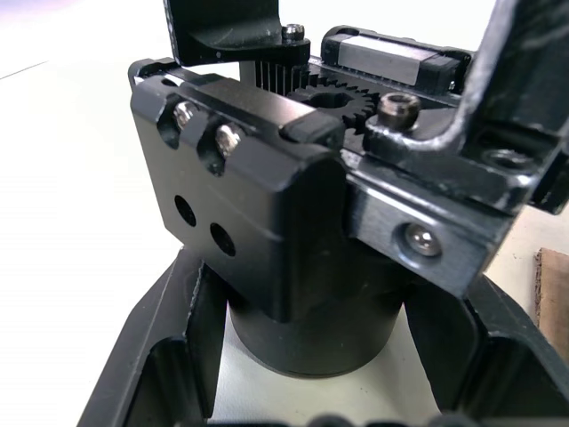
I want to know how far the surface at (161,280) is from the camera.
2.7 inches
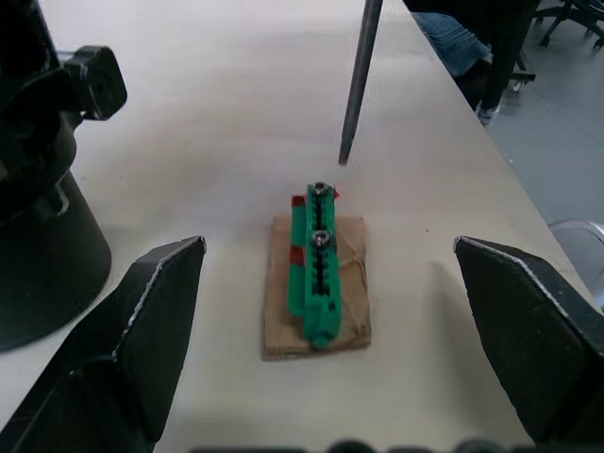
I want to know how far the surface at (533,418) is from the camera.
2.6 inches
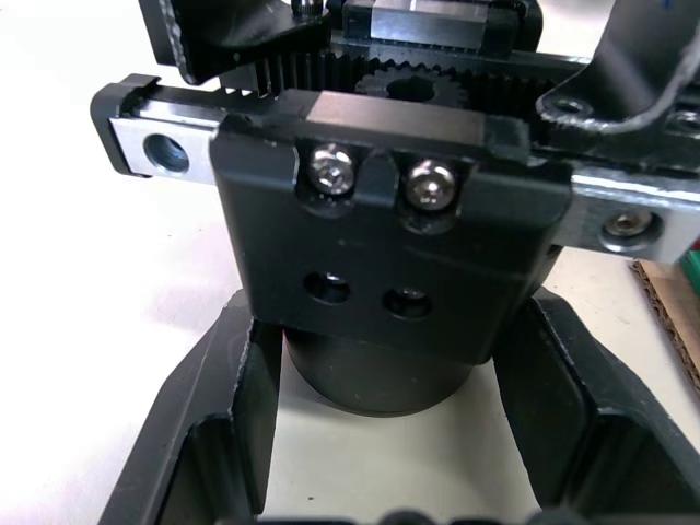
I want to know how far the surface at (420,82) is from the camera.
2.4 inches
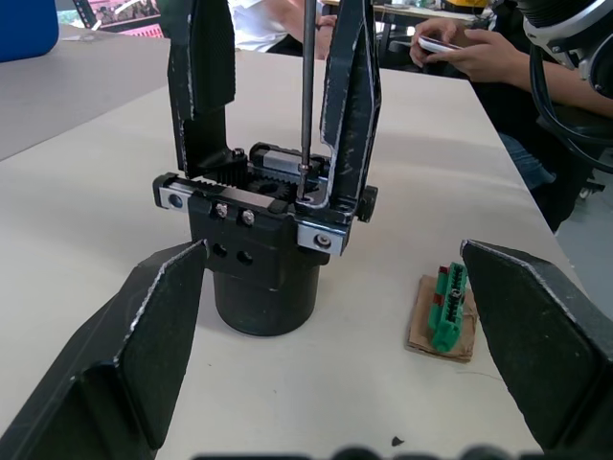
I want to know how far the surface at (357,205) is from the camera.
5.3 inches
